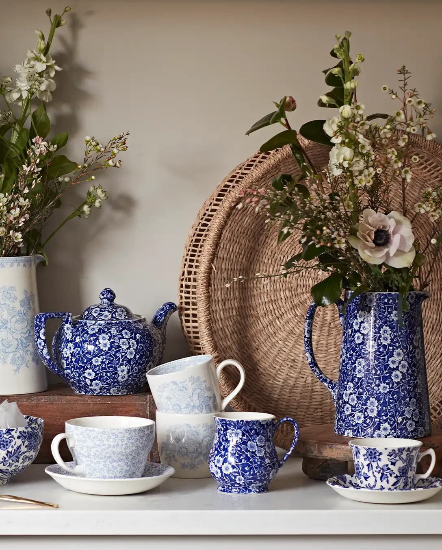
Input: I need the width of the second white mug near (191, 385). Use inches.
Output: roughly 3.2 inches
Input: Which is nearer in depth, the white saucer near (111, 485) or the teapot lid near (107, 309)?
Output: The closer one is the white saucer.
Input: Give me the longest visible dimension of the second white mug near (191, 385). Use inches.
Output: It's 5.3 inches long.
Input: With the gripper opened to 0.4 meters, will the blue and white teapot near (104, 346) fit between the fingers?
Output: Yes.
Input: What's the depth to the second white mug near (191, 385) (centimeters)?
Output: 141.7 centimeters from the camera.
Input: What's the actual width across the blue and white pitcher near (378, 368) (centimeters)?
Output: Looks like 15.5 centimeters.
